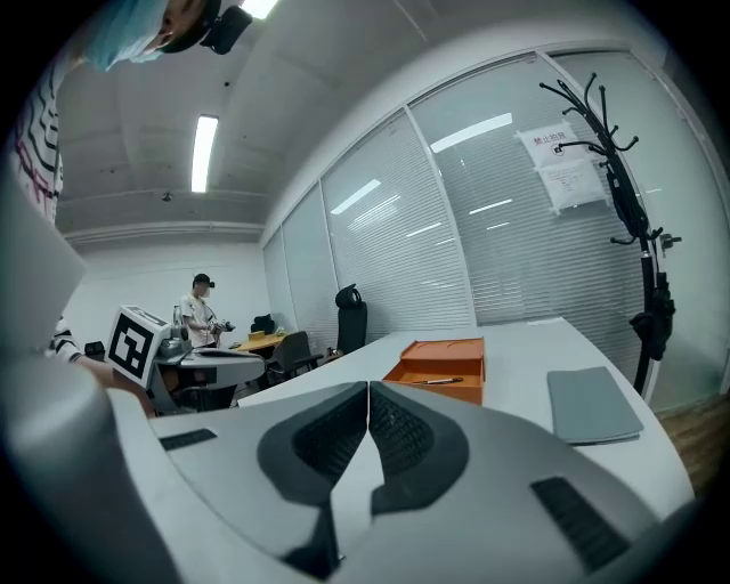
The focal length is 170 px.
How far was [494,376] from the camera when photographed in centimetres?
37.5

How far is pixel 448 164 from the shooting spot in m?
0.837

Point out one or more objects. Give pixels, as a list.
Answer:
- distant standing person (201, 310)

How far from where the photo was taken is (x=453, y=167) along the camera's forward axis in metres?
0.823

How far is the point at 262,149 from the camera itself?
2036 millimetres

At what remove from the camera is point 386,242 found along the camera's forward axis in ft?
3.955

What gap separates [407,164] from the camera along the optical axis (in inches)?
39.33

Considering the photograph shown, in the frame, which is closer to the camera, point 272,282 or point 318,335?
point 318,335

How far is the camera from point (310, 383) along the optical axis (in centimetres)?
58.7

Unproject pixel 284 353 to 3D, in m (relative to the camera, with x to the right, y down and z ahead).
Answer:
(-0.875, 0.595, 1.657)

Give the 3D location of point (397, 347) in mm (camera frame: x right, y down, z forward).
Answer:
(153, 262, 859)

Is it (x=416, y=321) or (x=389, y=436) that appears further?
(x=416, y=321)

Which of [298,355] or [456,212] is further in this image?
[298,355]

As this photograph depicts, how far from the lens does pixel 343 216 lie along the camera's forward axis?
1.461 metres

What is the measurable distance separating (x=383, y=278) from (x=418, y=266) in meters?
0.284

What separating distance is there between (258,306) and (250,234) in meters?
1.556

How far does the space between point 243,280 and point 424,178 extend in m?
3.506

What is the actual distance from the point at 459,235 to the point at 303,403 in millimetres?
1040
